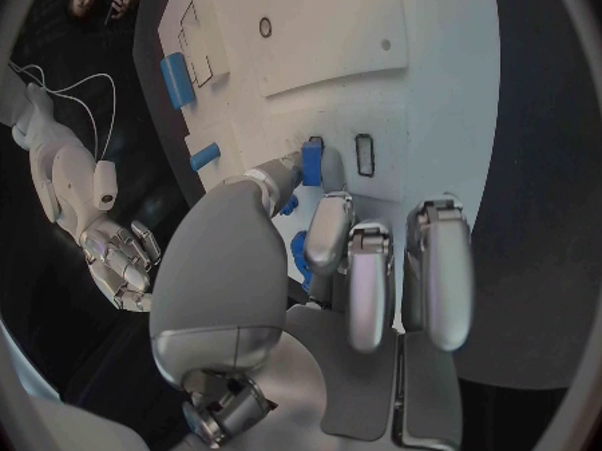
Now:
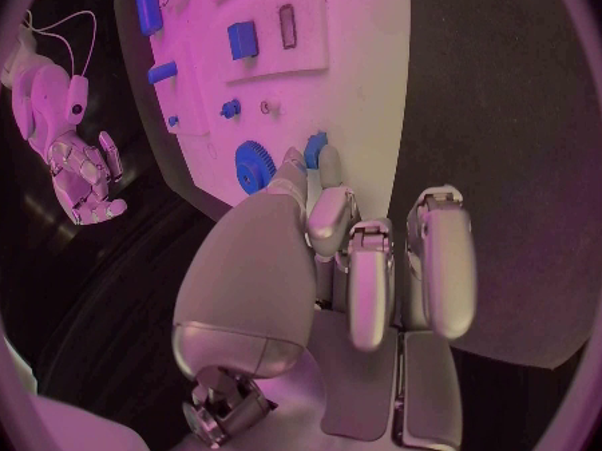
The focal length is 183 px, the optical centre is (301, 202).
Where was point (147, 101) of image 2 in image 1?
[179, 158]
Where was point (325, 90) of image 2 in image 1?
[397, 214]
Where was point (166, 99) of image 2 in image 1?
[205, 171]
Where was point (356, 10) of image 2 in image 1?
[440, 154]
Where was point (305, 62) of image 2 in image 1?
[382, 193]
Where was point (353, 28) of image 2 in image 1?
[434, 171]
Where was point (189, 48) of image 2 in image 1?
[233, 133]
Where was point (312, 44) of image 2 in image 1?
[391, 180]
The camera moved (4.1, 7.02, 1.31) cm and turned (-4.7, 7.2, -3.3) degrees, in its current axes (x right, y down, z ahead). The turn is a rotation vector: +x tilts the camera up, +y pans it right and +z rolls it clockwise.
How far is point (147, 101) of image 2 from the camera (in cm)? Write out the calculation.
Match in image 1: (179, 158)
Lens distortion: too large to triangulate
Depth by eye ≈ 36.0 cm
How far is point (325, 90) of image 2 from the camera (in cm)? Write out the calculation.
Match in image 1: (397, 214)
Lens distortion: too large to triangulate
Depth by eye ≈ 13.2 cm
